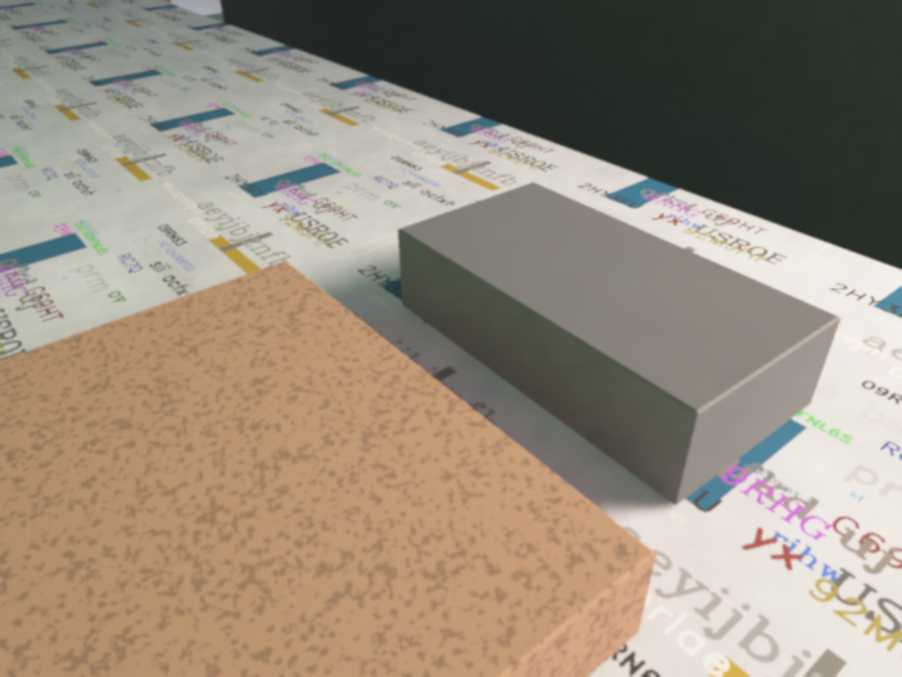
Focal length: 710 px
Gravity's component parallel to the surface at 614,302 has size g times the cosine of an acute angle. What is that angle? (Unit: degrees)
90°
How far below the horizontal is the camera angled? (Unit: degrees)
35°
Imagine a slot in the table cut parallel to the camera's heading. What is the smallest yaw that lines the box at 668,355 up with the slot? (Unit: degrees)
37°
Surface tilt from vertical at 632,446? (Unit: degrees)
0°
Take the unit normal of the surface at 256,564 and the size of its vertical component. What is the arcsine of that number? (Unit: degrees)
90°
